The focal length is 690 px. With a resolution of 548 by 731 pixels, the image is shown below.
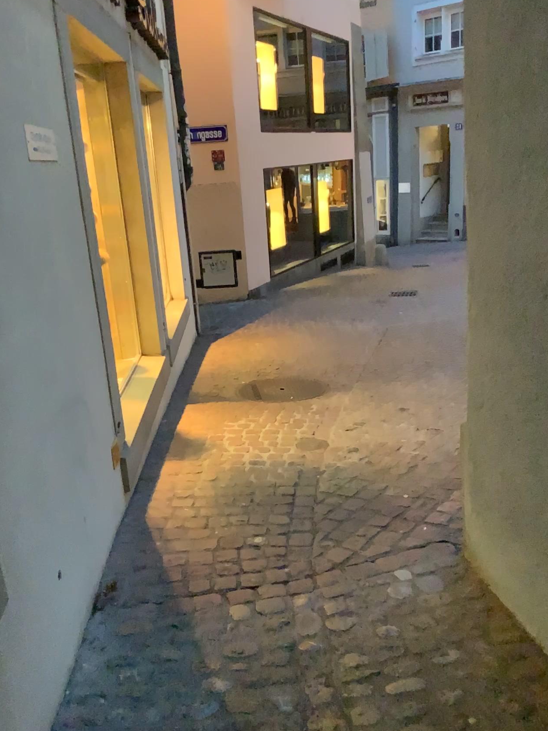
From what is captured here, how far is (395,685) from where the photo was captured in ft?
6.42

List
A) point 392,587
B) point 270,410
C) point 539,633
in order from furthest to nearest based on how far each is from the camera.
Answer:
point 270,410 > point 392,587 > point 539,633

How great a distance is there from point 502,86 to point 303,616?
1740 millimetres

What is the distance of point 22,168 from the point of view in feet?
6.68

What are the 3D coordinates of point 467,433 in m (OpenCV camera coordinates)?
(0.69, 0.24, 2.48)

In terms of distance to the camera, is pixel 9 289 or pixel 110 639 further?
pixel 110 639

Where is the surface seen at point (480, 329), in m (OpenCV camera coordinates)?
(0.67, -0.12, 2.25)

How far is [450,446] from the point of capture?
143 inches

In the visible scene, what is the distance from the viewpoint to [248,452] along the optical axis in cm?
393

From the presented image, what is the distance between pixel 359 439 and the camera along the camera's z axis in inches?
157

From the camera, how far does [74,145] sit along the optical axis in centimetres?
282

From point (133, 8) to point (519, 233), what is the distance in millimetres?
3825

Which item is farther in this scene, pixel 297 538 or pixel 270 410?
pixel 270 410

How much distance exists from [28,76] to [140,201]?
8.30 ft

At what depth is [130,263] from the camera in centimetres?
458

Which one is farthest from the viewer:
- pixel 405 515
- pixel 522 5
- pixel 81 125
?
pixel 81 125

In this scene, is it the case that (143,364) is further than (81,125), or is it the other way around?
(143,364)

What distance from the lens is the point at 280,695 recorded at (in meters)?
1.96

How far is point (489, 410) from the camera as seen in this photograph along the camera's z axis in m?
2.25

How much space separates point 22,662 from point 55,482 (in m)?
0.59

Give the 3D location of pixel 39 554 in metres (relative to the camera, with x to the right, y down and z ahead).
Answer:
(-0.63, 0.51, 1.85)

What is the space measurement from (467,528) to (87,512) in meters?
1.38

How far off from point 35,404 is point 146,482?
167cm
